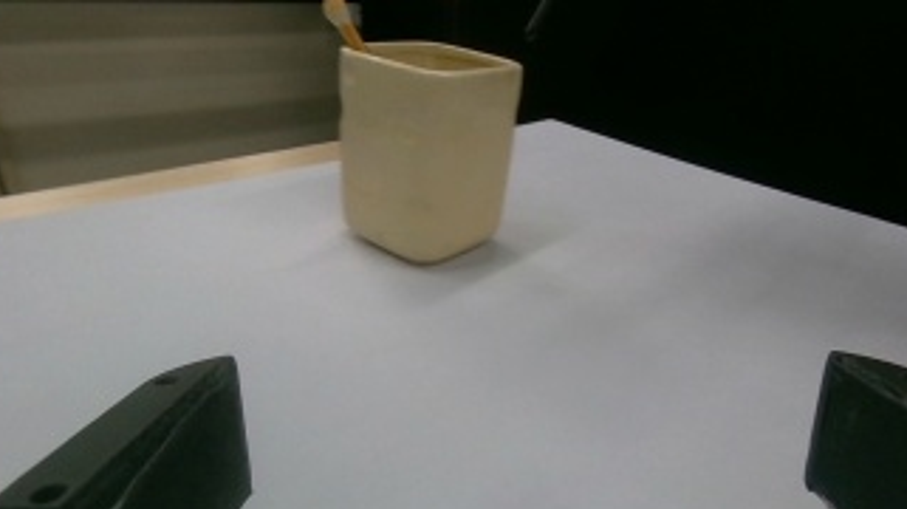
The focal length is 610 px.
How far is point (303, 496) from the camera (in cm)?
21.2
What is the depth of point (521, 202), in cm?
47.4
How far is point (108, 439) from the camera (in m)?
0.06
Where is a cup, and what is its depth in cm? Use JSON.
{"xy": [430, 91], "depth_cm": 30.5}
